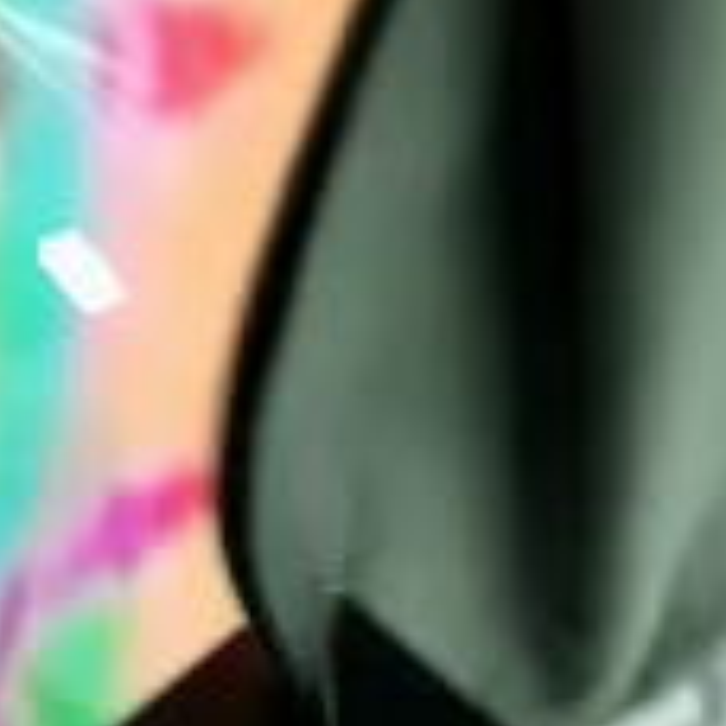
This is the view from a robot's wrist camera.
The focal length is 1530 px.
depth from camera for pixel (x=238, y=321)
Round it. 0.18 metres
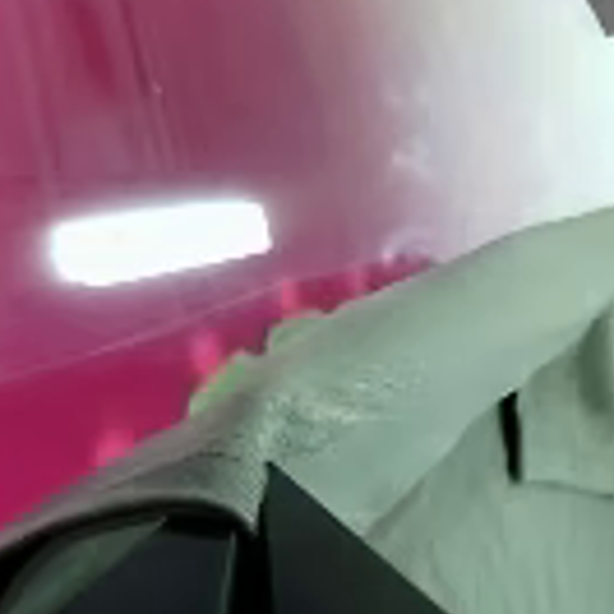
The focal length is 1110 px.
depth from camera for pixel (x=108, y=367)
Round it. 0.33 metres
